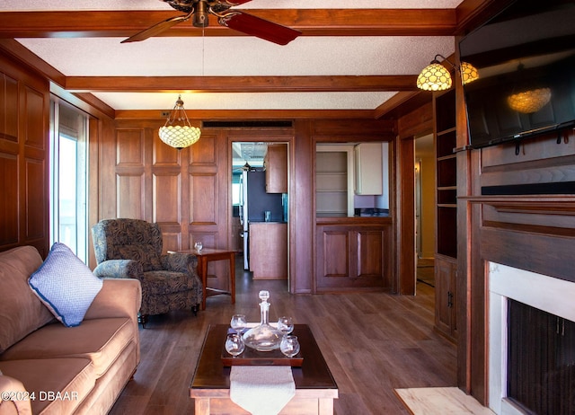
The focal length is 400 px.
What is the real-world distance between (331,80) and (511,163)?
2.33 m

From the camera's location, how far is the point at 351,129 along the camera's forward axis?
19.1 ft

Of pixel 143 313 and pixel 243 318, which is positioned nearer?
pixel 243 318

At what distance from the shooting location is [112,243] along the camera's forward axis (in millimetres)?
4266

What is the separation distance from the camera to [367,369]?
3.03 m

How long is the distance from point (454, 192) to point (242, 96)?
270 cm

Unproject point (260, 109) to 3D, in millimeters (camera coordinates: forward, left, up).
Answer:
(5637, 369, 1369)

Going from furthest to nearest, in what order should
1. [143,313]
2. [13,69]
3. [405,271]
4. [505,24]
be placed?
[405,271], [143,313], [13,69], [505,24]

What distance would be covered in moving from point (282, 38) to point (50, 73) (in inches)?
111

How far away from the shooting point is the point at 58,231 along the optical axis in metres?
4.62

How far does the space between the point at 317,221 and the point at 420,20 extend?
11.3 ft

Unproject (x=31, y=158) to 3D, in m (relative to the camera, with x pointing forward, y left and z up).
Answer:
(3.57, 2.25, 0.43)

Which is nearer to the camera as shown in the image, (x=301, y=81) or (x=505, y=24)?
(x=505, y=24)

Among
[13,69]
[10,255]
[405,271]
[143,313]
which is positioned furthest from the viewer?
[405,271]

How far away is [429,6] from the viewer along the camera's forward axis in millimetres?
2705

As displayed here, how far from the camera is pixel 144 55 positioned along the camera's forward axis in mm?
3564

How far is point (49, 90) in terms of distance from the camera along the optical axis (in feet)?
13.4

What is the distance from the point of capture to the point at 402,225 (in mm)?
5711

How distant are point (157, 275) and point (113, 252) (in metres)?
0.51

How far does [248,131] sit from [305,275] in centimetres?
221

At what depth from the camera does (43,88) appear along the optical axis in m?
3.85

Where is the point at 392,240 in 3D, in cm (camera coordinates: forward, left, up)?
(585, -151, -47)
